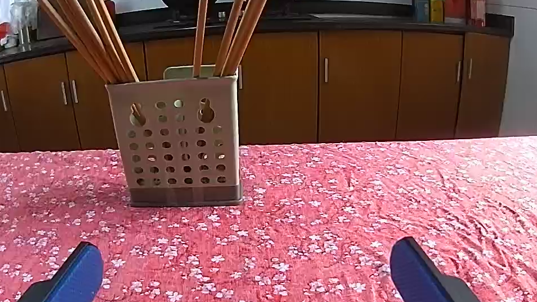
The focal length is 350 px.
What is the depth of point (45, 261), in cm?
27.7
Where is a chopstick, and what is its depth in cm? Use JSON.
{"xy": [224, 43], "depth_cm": 29.6}
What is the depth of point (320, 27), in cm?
140.5
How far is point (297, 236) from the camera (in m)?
0.317
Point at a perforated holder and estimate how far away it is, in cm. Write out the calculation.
Position in the image: (177, 129)
Edge pixels: (119, 146), (238, 139)
Span in the image = sqrt((238 - 119)**2 + (146 - 139)**2) = 119 px
True span ~ 12.4 cm
Depth = focal length * true span / span in the image = 350 * 12.4 / 119 = 36.5 cm
